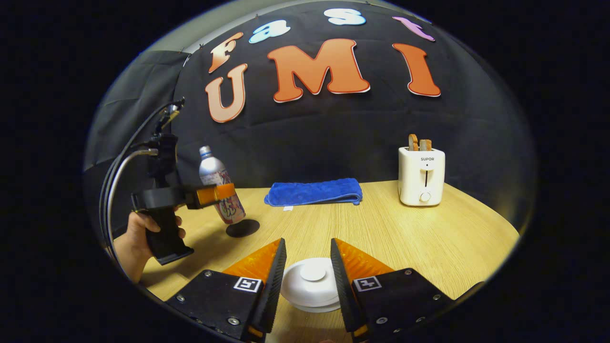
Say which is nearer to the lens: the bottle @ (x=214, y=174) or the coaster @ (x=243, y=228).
the bottle

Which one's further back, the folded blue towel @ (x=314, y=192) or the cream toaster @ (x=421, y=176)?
the folded blue towel

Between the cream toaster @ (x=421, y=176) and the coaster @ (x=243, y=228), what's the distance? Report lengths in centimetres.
49.3 centimetres

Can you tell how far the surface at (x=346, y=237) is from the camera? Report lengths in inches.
11.2 inches

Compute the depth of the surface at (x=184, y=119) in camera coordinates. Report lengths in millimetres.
703 millimetres

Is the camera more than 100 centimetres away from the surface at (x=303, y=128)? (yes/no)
no

